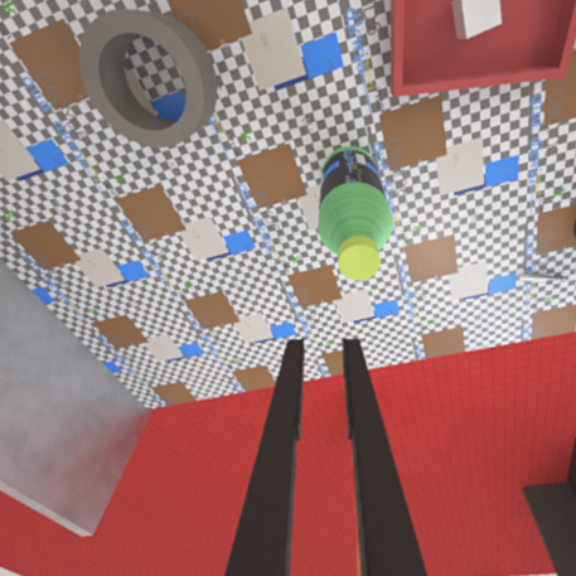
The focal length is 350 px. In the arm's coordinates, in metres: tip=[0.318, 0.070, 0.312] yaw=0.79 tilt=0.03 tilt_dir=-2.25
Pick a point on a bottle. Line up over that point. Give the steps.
Bottle: pixel (353, 212)
Going straight down, the gripper lands at: (329, 145)
Offset right in the picture ≈ 0.019 m
Offset up in the picture ≈ -0.011 m
Picture right, in the arm's axes = (cos(yaw), sin(yaw)) = (cos(0.79), sin(0.79)) = (0.704, 0.710)
Picture up, in the arm's axes = (-sin(yaw), cos(yaw)) = (-0.710, 0.704)
Move = offset right * picture right + offset up * picture up = 0.019 * (0.704, 0.710) + (-0.011) * (-0.710, 0.704) = (0.021, 0.006) m
Target = tip + move = (0.318, 0.070) + (0.021, 0.006) = (0.339, 0.076) m
Length of the move = sqrt(0.021^2 + 0.006^2) = 0.022 m
Lined up already (within 0.02 m)? 0.022 >= 0.02, so no
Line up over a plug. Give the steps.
Plug: pixel (541, 277)
Going straight down, the gripper lands at: (329, 145)
Offset right in the picture ≈ 0.285 m
Offset up in the picture ≈ -0.170 m
Picture right, in the arm's axes = (cos(yaw), sin(yaw)) = (cos(0.79), sin(0.79)) = (0.704, 0.710)
Picture up, in the arm's axes = (-sin(yaw), cos(yaw)) = (-0.710, 0.704)
Move = offset right * picture right + offset up * picture up = 0.285 * (0.704, 0.710) + (-0.170) * (-0.710, 0.704) = (0.321, 0.083) m
Target = tip + move = (0.318, 0.070) + (0.321, 0.083) = (0.639, 0.153) m
Length of the move = sqrt(0.321^2 + 0.083^2) = 0.332 m
Lined up already (within 0.02 m)? 0.332 >= 0.02, so no
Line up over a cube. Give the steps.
Cube: pixel (477, 11)
Going straight down, the gripper lands at: (329, 145)
Offset right in the picture ≈ 0.123 m
Offset up in the picture ≈ 0.113 m
Picture right, in the arm's axes = (cos(yaw), sin(yaw)) = (cos(0.79), sin(0.79)) = (0.704, 0.710)
Picture up, in the arm's axes = (-sin(yaw), cos(yaw)) = (-0.710, 0.704)
Move = offset right * picture right + offset up * picture up = 0.123 * (0.704, 0.710) + 0.113 * (-0.710, 0.704) = (0.006, 0.167) m
Target = tip + move = (0.318, 0.070) + (0.006, 0.167) = (0.324, 0.237) m
Length of the move = sqrt(0.006^2 + 0.167^2) = 0.167 m
Lined up already (within 0.02 m)? 0.167 >= 0.02, so no
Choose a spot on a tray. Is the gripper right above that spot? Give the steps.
Tray: pixel (488, 54)
Going straight down, the gripper lands at: (329, 145)
Offset right in the picture ≈ 0.151 m
Offset up in the picture ≈ 0.082 m
Picture right, in the arm's axes = (cos(yaw), sin(yaw)) = (cos(0.79), sin(0.79)) = (0.704, 0.710)
Picture up, in the arm's axes = (-sin(yaw), cos(yaw)) = (-0.710, 0.704)
Move = offset right * picture right + offset up * picture up = 0.151 * (0.704, 0.710) + 0.082 * (-0.710, 0.704) = (0.048, 0.165) m
Target = tip + move = (0.318, 0.070) + (0.048, 0.165) = (0.366, 0.235) m
Length of the move = sqrt(0.048^2 + 0.165^2) = 0.172 m
Lined up (within 0.02 m)? 0.172 >= 0.02, so no
